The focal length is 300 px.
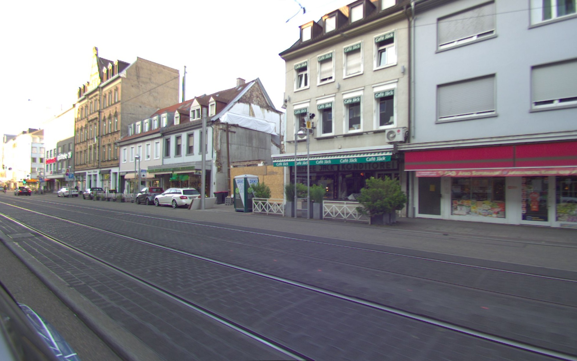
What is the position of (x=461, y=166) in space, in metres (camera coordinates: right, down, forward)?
(7.45, -0.51, 12.59)

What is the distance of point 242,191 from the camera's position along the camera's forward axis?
18.9 m

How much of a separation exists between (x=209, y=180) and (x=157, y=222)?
16115 millimetres

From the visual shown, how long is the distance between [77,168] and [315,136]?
52108mm

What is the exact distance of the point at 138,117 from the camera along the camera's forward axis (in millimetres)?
43043

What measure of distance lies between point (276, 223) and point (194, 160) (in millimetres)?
17962

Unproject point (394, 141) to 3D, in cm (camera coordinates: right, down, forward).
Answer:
(576, -193, 1559)

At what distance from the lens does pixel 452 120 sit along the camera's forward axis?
1414cm

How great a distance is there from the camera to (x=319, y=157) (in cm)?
1724

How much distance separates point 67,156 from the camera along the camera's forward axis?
57801mm

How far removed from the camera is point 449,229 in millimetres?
11334

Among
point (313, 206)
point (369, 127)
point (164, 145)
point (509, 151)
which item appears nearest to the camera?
point (509, 151)

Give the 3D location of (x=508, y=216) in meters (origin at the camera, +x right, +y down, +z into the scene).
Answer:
(9.45, 1.50, 12.63)

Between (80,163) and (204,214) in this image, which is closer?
(204,214)

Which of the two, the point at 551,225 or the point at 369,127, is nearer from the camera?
the point at 551,225

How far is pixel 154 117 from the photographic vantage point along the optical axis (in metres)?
36.2

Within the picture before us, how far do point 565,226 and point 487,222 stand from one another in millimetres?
2465

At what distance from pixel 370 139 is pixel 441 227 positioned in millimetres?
6490

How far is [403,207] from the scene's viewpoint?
12718 mm

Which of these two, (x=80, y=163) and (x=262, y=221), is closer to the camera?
(x=262, y=221)

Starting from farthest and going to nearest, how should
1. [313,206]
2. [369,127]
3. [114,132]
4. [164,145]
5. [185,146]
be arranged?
[114,132] → [164,145] → [185,146] → [369,127] → [313,206]

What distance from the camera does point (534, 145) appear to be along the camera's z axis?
11.1 m

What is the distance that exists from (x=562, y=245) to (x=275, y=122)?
2708cm
